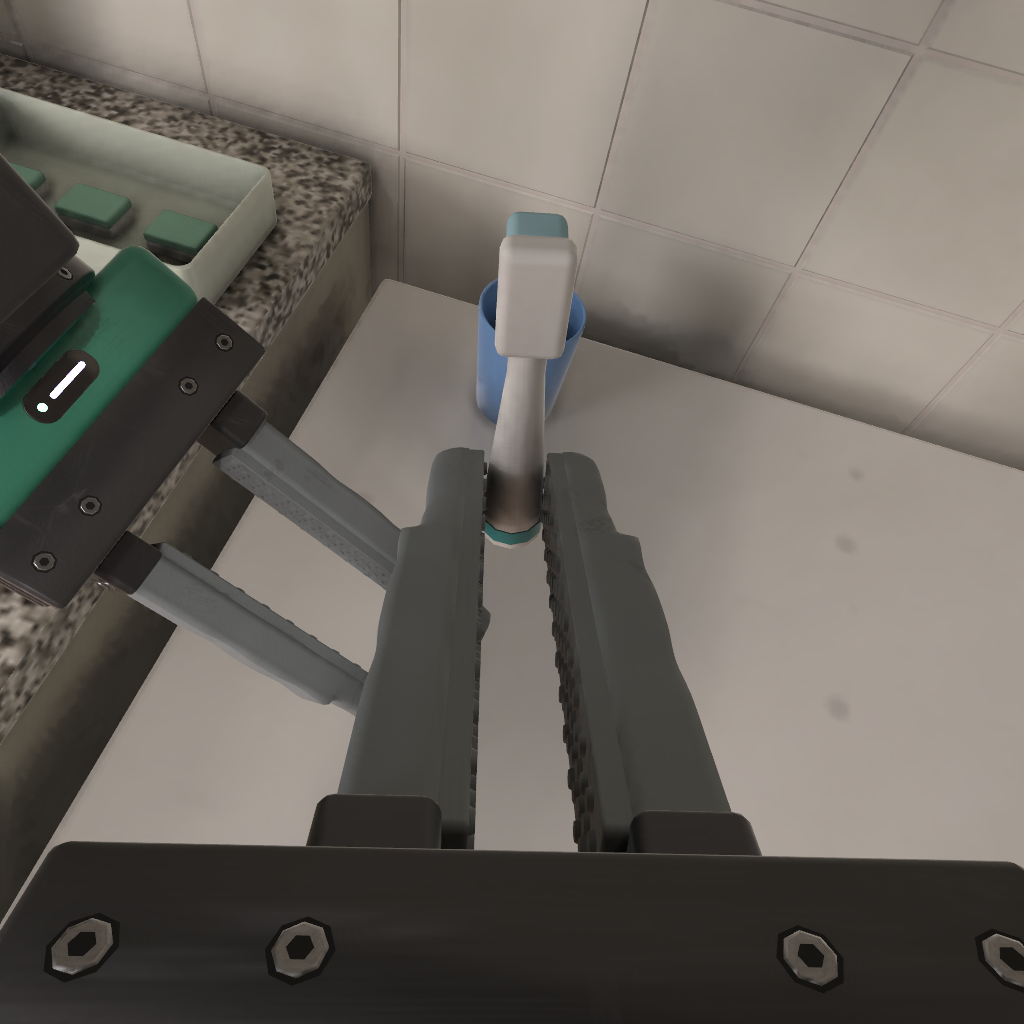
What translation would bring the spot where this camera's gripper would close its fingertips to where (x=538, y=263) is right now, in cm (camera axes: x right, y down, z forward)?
(0.4, -3.1, -5.7)

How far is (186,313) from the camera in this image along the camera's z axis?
0.605 ft

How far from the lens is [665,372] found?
553 mm

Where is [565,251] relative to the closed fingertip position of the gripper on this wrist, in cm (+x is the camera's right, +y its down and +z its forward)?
(0.8, -3.3, -5.7)

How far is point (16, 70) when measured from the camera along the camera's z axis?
563mm

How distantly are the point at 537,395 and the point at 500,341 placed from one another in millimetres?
15

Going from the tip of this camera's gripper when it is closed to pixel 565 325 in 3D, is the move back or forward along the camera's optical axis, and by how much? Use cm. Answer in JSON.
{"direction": "back", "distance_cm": 4.6}

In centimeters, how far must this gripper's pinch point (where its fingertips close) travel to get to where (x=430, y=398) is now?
35.3

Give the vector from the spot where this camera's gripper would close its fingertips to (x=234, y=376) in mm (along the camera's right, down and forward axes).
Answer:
(-72, -28, 22)

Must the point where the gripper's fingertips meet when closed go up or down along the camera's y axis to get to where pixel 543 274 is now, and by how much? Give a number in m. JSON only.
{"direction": "up", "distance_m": 0.030}

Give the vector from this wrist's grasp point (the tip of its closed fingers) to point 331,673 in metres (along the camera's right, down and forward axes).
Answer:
(-0.052, 0.052, 0.043)

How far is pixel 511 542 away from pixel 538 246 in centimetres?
7.5

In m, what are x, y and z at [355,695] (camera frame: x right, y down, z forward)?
(-0.046, 0.053, 0.215)

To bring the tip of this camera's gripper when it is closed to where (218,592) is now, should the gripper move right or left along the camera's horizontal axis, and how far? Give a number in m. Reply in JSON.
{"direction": "left", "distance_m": 0.077}

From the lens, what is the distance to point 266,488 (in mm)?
209

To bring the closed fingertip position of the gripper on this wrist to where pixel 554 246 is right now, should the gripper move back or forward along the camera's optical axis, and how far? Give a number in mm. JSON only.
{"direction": "back", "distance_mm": 57}

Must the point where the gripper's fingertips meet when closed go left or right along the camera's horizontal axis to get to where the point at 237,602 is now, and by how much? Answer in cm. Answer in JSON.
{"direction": "left", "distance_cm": 7.3}

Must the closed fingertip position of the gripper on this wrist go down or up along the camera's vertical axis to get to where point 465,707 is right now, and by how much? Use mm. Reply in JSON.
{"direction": "down", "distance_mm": 30}

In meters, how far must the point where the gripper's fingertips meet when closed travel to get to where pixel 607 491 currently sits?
0.325
